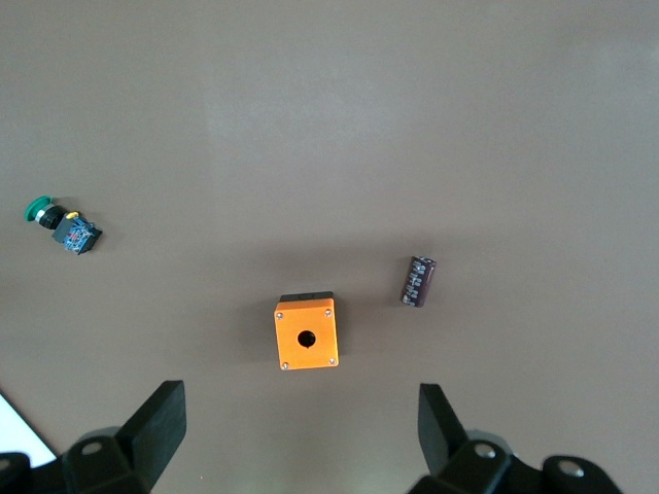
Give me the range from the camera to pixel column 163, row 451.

13.2 centimeters

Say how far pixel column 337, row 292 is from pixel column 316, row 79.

27.1 centimeters

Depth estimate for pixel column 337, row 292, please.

53.6 centimeters

